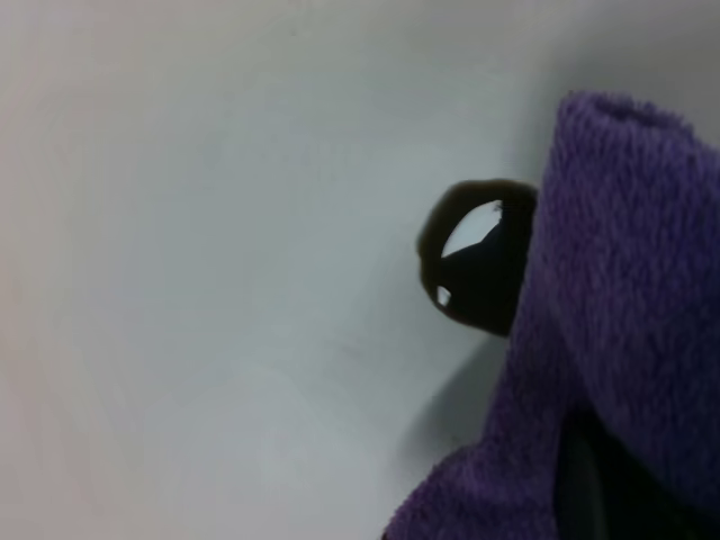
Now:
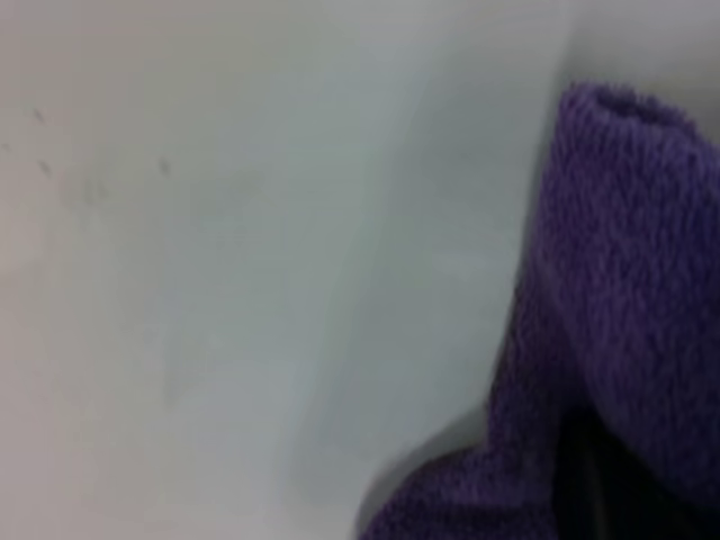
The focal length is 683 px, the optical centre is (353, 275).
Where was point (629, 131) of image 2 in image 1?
moved
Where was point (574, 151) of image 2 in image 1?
moved
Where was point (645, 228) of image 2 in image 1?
moved
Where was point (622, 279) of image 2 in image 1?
moved
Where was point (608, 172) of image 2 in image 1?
moved
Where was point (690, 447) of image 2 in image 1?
on the gripper
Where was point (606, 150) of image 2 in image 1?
moved
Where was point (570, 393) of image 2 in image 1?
moved
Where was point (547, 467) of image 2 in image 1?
moved
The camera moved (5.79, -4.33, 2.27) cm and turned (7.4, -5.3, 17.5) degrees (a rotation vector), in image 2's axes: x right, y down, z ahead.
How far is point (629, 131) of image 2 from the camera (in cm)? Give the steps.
Same point in image 1: it moved, so can't triangulate
Depth by eye ≈ 10.6 cm
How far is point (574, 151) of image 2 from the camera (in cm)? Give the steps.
Same point in image 1: it moved, so can't triangulate
Depth by eye ≈ 11.0 cm
